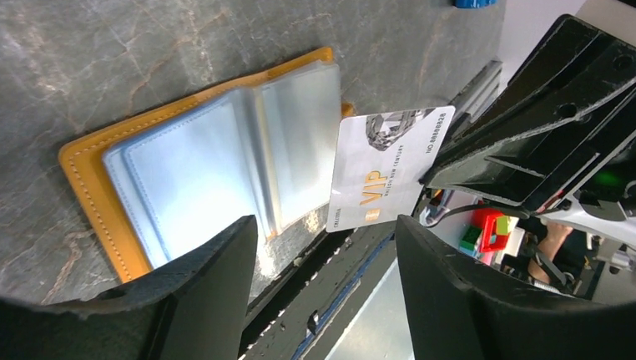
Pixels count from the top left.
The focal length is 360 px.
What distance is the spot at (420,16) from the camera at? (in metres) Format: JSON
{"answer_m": 0.327}
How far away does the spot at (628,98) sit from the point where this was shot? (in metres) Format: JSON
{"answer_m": 0.184}
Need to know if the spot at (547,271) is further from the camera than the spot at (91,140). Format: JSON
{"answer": true}
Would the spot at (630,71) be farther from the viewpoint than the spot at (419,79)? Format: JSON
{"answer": false}
